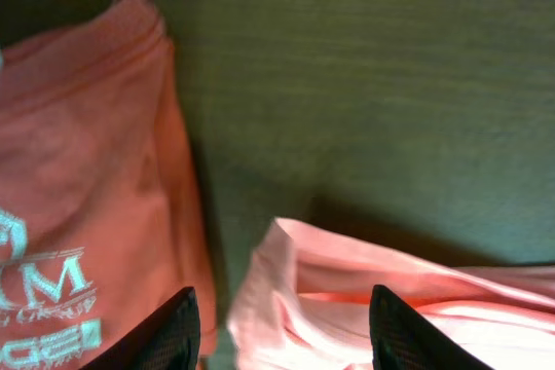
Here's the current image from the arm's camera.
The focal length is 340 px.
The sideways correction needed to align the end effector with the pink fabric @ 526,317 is 14.0 centimeters to the right.
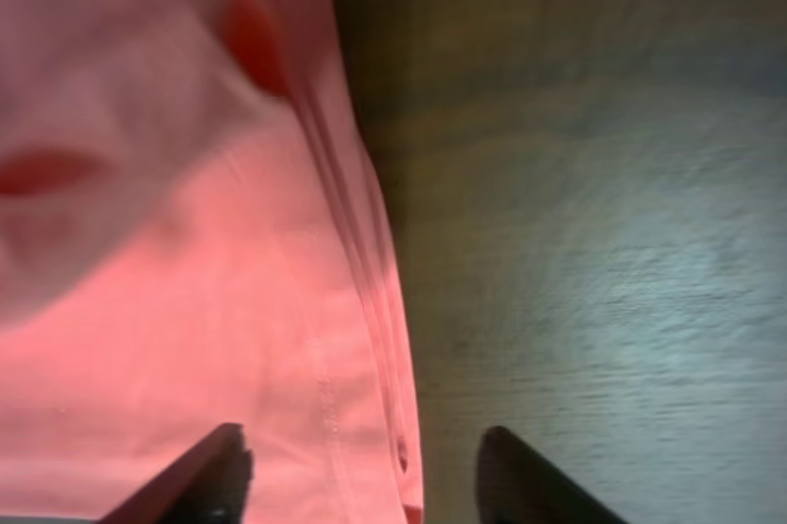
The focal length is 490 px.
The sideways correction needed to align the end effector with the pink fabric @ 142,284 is 6.1 centimeters to the left.
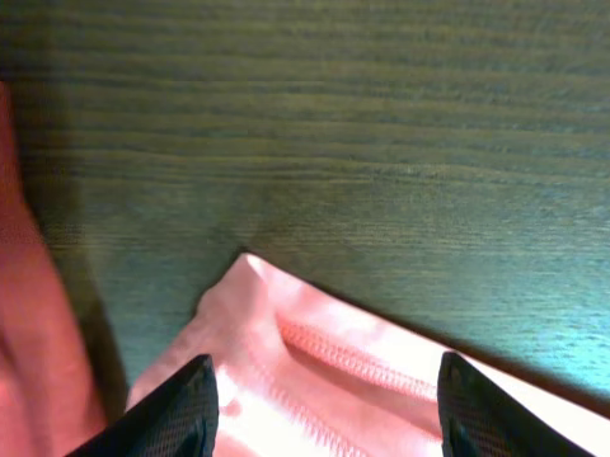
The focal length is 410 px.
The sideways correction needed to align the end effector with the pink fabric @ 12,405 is 9.5 centimeters to the left.
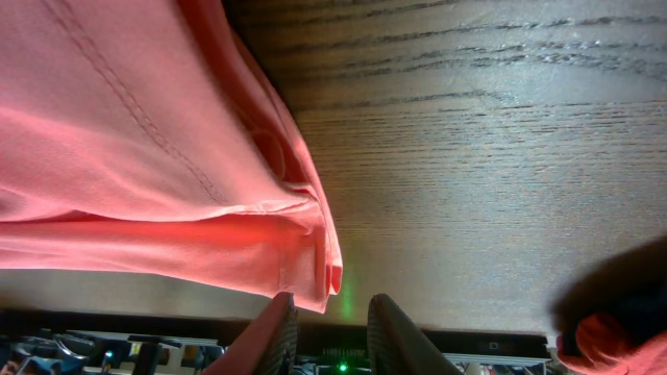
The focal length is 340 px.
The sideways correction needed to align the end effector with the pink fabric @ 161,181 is 5.0 centimeters to the left.
